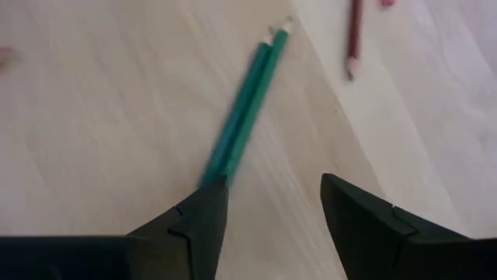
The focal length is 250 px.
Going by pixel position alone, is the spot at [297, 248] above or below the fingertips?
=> below
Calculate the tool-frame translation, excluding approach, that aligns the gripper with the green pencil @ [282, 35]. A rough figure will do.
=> right by 0.01 m; up by 0.06 m
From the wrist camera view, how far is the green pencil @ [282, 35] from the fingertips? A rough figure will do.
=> 0.10 m
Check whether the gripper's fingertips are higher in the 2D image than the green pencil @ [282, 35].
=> no
